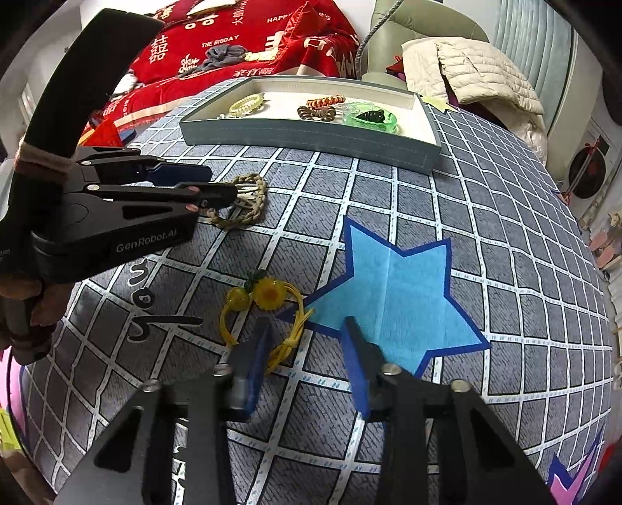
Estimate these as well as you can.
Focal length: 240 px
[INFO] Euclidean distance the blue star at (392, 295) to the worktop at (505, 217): 171 mm.
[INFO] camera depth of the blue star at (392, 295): 137 mm.
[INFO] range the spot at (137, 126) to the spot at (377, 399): 1758 mm.
